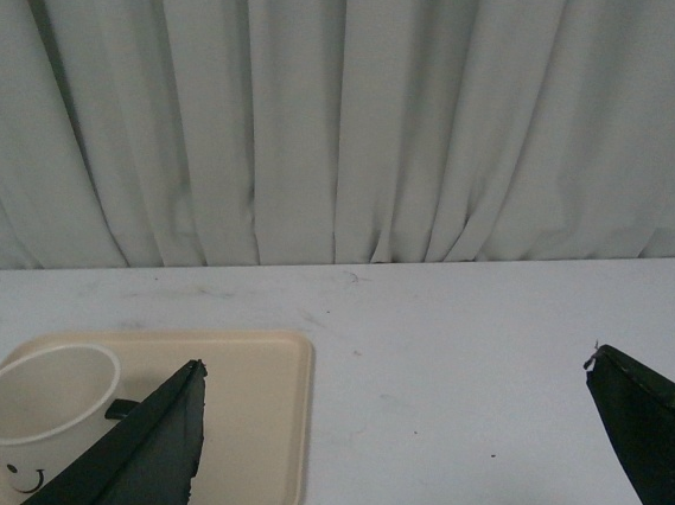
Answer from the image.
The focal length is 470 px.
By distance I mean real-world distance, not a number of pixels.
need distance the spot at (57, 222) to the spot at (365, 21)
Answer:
Straight line: 44.1 centimeters.
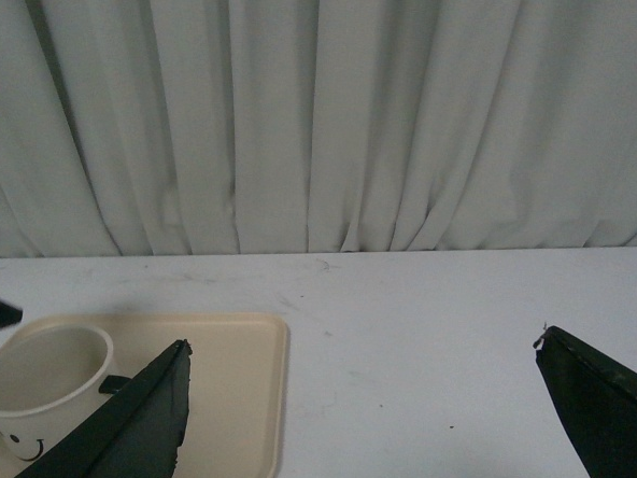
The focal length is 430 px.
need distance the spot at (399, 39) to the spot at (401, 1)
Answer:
Straight line: 3.7 centimeters.
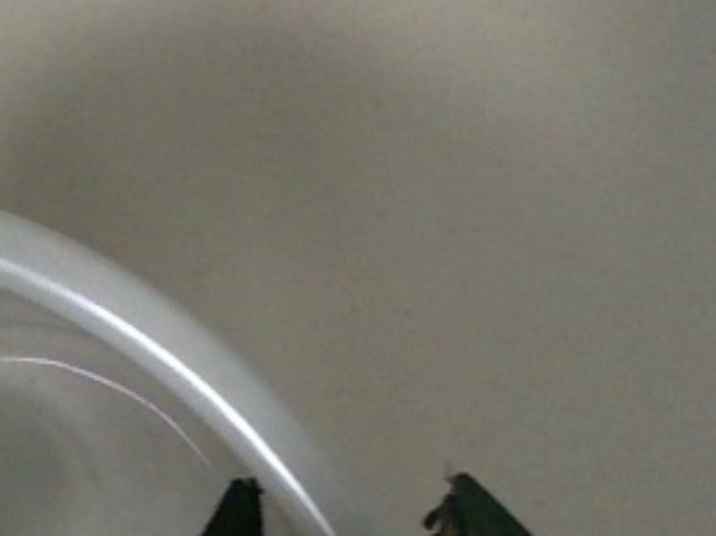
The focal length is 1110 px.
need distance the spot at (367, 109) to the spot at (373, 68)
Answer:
Straight line: 0.7 centimeters.
